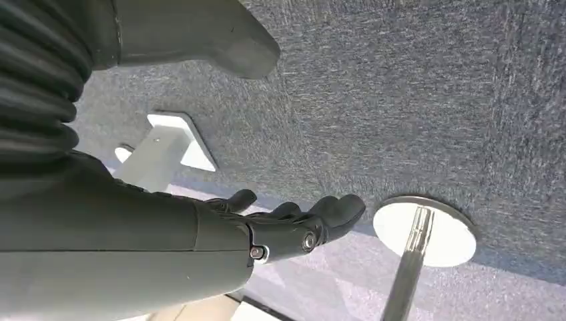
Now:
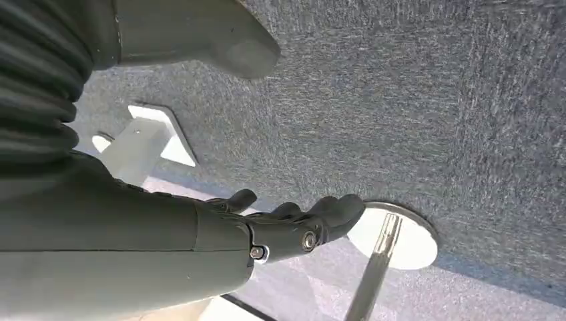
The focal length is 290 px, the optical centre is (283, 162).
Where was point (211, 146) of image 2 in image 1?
[230, 150]
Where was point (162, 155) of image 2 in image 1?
[182, 162]
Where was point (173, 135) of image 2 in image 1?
[192, 141]
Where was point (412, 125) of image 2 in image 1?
[442, 110]
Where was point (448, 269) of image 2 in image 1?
[489, 265]
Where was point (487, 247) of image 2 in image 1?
[533, 239]
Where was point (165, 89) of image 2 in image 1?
[182, 95]
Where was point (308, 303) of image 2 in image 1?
[337, 307]
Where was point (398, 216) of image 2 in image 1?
[429, 209]
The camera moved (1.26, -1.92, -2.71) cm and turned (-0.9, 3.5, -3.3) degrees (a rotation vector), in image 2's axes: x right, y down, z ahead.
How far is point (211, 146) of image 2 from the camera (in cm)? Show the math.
In image 1: (230, 150)
Lens distortion: small
With the camera's turn undone = (230, 150) rotated by (0.9, -3.5, 3.3) degrees = (212, 142)
Parallax in y = 142 - 146 = -4 px, too small to triangulate
Depth by eye ≈ 120.7 cm
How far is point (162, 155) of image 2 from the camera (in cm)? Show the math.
In image 1: (182, 162)
Lens distortion: small
With the camera's turn undone = (182, 162) rotated by (0.9, -3.5, 3.3) degrees = (162, 151)
Parallax in y = 151 - 155 = -4 px, too small to triangulate
Depth by eye ≈ 141.6 cm
